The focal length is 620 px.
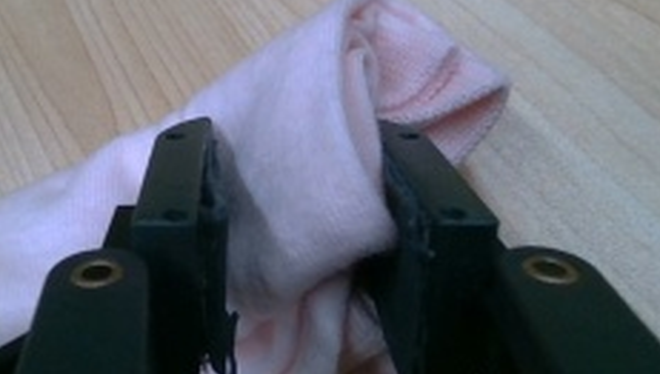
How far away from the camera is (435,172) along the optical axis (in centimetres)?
7.8

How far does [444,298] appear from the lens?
0.234 ft

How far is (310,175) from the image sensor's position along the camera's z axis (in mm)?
81

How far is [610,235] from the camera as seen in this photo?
0.385 feet

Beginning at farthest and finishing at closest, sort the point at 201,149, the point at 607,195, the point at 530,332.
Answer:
the point at 607,195 > the point at 201,149 > the point at 530,332

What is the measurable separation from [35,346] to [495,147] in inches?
3.40

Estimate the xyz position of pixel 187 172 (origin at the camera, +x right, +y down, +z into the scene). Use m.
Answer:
(-0.018, -0.002, 0.076)

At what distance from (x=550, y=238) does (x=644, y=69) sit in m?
0.040

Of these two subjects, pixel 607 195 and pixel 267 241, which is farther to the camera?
pixel 607 195

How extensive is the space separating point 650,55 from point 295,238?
89 mm

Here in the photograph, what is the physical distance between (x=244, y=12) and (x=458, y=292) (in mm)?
95

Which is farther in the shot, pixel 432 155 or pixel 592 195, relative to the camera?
pixel 592 195

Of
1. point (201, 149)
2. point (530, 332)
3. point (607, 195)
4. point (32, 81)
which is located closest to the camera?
point (530, 332)

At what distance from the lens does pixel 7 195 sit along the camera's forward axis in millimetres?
128

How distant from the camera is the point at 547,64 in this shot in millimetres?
131

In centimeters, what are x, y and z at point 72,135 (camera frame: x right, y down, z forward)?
(-5.8, -1.1, 13.4)

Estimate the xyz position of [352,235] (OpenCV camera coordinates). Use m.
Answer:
(0.002, 0.006, 0.078)

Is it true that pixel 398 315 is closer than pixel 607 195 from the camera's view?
Yes

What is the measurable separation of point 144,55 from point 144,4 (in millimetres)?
16

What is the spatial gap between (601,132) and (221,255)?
0.082 metres

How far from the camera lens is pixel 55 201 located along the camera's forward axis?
0.342 feet

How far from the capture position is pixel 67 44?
14.4 cm

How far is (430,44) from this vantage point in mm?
97
